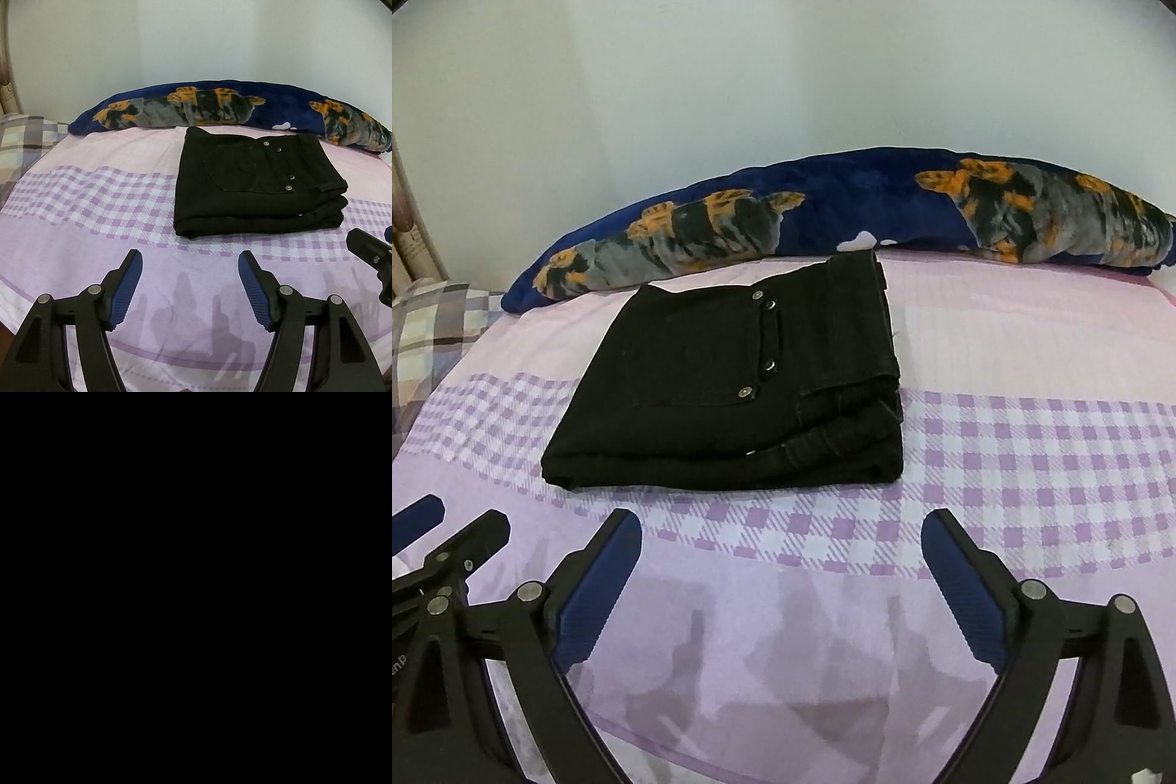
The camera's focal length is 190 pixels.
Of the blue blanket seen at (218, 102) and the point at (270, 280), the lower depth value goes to the point at (270, 280).
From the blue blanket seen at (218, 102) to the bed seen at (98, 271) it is 42 centimeters.
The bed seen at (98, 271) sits 19 centimeters from the camera.
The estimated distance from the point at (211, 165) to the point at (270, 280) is 22 centimeters.
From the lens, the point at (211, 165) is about 28 centimeters away.
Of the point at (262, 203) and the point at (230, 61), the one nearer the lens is the point at (262, 203).
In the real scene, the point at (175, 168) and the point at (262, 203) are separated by 17 centimeters, point to point.
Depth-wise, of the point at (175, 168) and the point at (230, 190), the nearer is the point at (230, 190).
